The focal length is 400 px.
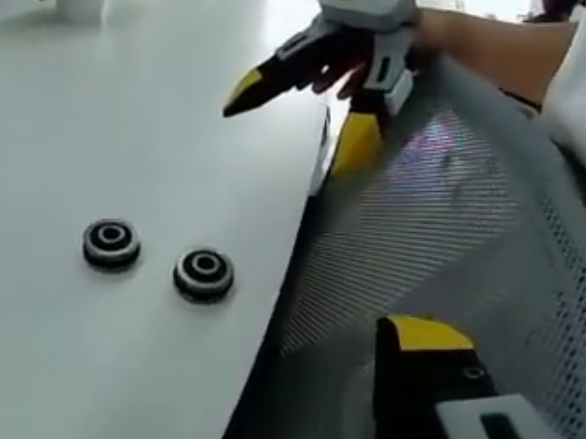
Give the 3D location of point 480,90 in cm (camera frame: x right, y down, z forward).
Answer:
(14.7, -8.5, 26.3)

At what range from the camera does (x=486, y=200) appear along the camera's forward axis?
0.216 m

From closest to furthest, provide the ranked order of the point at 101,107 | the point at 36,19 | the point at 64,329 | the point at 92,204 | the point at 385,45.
the point at 64,329 → the point at 385,45 → the point at 92,204 → the point at 101,107 → the point at 36,19

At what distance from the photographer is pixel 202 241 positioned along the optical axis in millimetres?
321

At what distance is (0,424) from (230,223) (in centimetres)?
24.7

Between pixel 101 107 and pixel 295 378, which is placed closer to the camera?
pixel 295 378

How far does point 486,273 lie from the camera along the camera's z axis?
0.185 metres

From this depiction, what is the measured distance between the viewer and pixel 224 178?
397mm

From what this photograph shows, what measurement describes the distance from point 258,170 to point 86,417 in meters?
0.303

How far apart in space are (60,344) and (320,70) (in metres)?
0.297

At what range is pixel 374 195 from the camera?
1.071 ft

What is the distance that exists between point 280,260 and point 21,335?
0.207 m

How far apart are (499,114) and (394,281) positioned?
0.128 metres

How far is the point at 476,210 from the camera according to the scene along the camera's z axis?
0.719 feet

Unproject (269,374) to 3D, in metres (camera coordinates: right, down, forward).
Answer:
(-0.010, 0.108, 0.263)

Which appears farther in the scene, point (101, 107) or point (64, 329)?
point (101, 107)

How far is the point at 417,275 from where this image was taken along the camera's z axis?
9.14 inches

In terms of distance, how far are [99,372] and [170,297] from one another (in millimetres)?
78

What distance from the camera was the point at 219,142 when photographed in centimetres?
45.0

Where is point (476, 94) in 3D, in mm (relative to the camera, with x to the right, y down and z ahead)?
(144, -82, 265)

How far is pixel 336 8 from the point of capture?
28.7 cm

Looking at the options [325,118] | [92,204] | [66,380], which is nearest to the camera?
[66,380]

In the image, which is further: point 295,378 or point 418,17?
point 418,17
